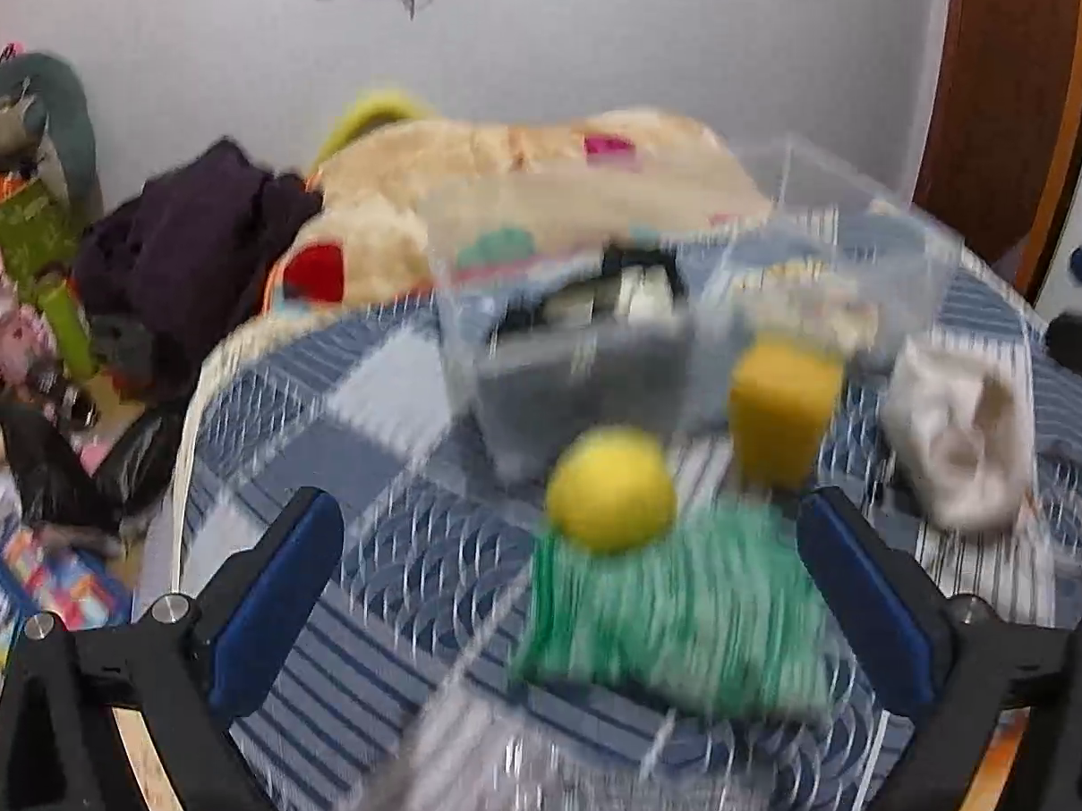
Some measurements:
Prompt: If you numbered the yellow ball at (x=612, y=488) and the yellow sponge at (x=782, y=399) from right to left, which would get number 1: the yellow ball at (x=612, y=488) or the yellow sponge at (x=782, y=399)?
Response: The yellow sponge.

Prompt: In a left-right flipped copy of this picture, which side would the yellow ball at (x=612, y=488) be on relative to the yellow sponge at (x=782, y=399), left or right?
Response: Right.

